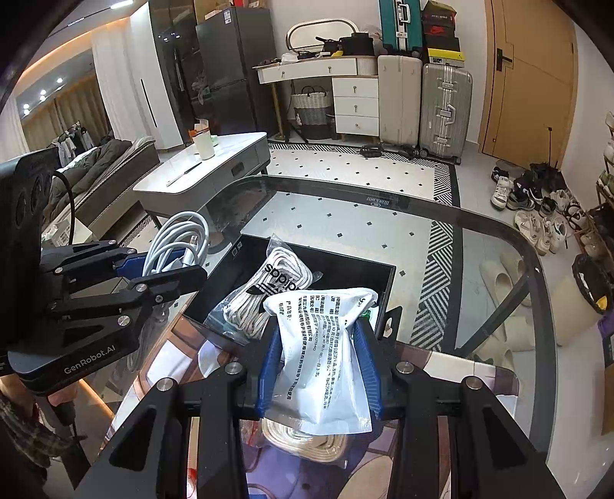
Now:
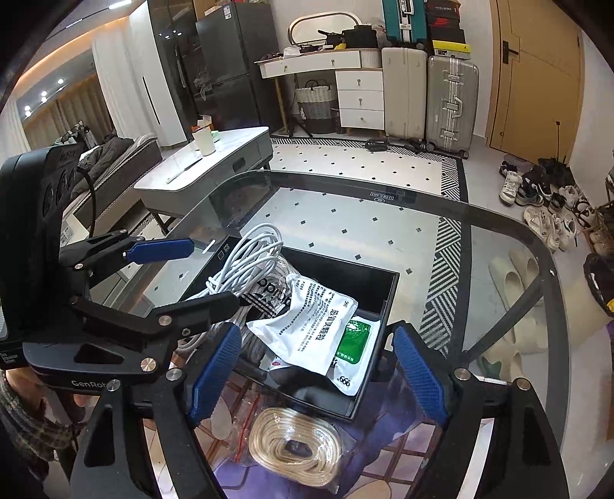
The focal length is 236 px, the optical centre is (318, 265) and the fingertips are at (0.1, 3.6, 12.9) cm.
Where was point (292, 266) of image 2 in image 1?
[301, 260]
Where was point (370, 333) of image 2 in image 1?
[371, 318]
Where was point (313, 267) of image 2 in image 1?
[319, 262]
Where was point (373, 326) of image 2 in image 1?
[372, 311]
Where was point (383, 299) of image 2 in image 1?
[382, 290]
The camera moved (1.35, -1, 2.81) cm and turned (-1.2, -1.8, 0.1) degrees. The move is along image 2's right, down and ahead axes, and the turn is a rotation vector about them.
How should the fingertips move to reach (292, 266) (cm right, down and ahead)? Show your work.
Same point in image 1: (301, 260)
Lens distortion: small
Without the rotation = (301, 260) rotated by (1.2, 1.8, -0.1) degrees = (308, 255)
Shift in x = 308 - 292 = 16 px
Pixels from centre = 308 - 318 = -10 px
Depth = (focal length * move right - pixels from centre * move ahead) / shift = (236 * 1.35 - (-10) * 2.81) / 16 = (318.6 - (-28.1)) / 16 = 346.7 / 16 = 21.7 cm
Right of the camera = (x - centre x) * depth / focal length = (292 - 318) * 21.7 / 236 = -2.4 cm
Down from the camera = (y - centre y) * depth / focal length = (266 - 265) * 21.7 / 236 = 0.1 cm
From the fingertips = (right, down, depth) - fingertips = (-2.4, 0.1, 21.7) - (0.1, 3.6, 12.9) = (-2.5, -3.5, 8.8) cm
Between the fingers? no
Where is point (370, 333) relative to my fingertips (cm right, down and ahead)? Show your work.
Same point in image 1: (371, 318)
Lens distortion: small
Without the rotation = (371, 318) rotated by (1.2, 1.8, -0.1) degrees = (379, 313)
Shift in y = 313 - 333 = -20 px
Pixels from centre = 313 - 265 = 48 px
Depth = (focal length * move down - pixels from centre * move ahead) / shift = (236 * (-1) - 48 * 2.81) / (-20) = (-236 - 134.88) / (-20) = -370.88 / (-20) = 18.5 cm
Right of the camera ~ 4.3 cm
Down from the camera ~ 5.6 cm
From the fingertips = (right, down, depth) - fingertips = (4.3, 5.6, 18.5) - (0.1, 3.6, 12.9) = (4.2, 2.0, 5.6) cm
Between the fingers? no
